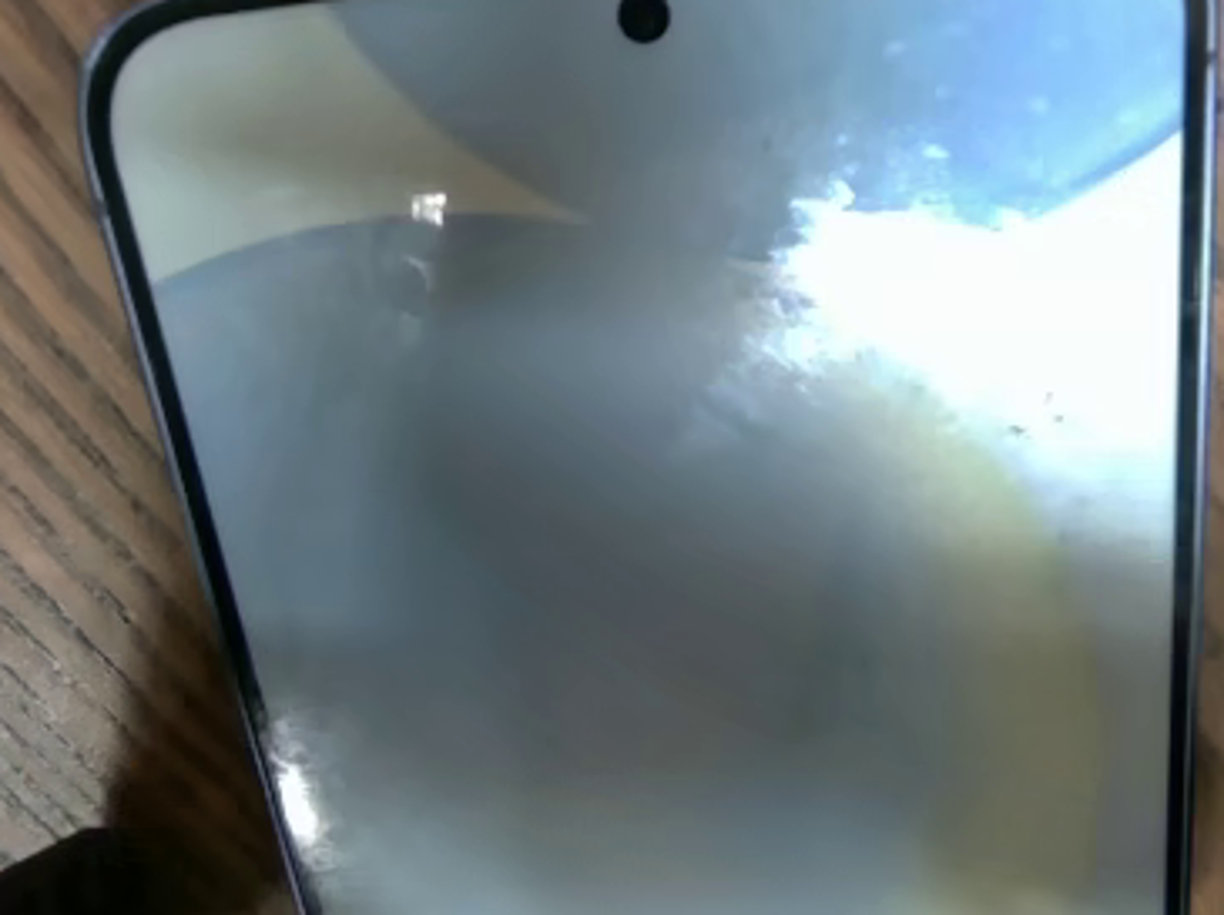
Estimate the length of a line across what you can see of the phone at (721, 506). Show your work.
Physical size: about 8.3 cm
Edges: (186, 506), (1202, 506)
Size in the image = 1202 - 186 = 1016 px
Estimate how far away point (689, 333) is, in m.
0.083
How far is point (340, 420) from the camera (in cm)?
8.3
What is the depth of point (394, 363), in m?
0.082
